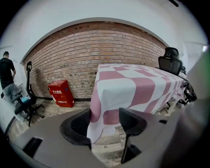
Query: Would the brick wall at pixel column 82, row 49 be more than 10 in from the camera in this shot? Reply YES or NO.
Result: YES
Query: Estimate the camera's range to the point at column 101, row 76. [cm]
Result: about 12.7 cm
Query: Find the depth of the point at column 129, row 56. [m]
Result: about 0.742 m
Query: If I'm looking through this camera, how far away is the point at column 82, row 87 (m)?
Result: about 0.904 m
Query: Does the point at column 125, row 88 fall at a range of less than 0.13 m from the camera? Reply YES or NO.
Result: YES
